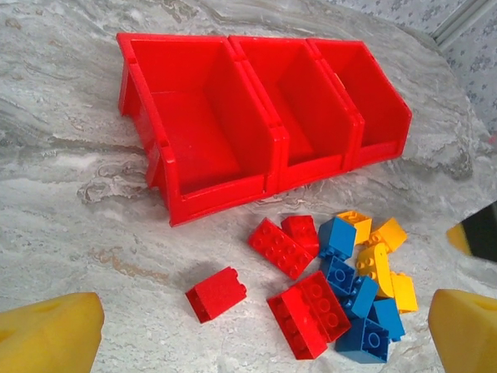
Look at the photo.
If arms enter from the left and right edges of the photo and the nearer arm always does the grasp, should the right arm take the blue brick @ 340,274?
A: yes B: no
A
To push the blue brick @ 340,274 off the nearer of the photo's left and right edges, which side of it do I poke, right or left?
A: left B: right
A
